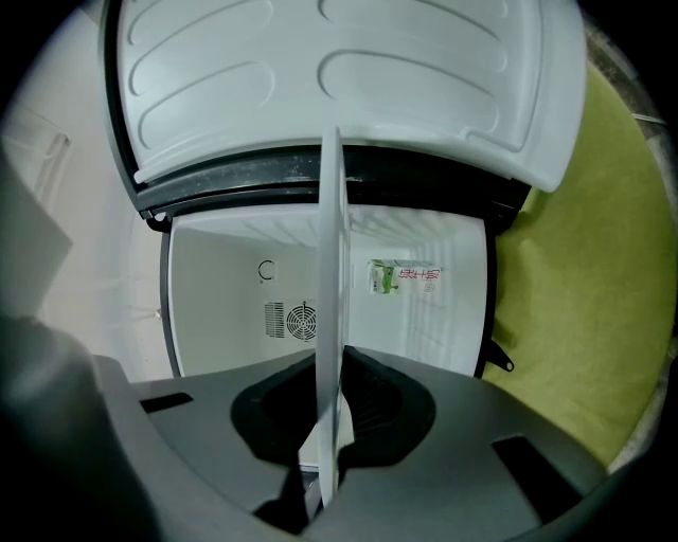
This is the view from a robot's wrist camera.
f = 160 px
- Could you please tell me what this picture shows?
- A gripper reaches over an open cooler-like box with a white interior, which has a vent grille on one side of a white divider and a small white and green carton with red writing on the other, while a yellow-green surface lies to the right.
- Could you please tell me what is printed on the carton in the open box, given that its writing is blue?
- The large writing on the carton is actually red, not blue.
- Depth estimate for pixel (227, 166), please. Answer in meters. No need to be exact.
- approximately 0.09 m
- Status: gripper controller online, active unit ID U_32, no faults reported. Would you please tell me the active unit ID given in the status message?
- The active unit ID is U_32.
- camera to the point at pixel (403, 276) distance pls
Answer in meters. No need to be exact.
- approximately 0.24 m
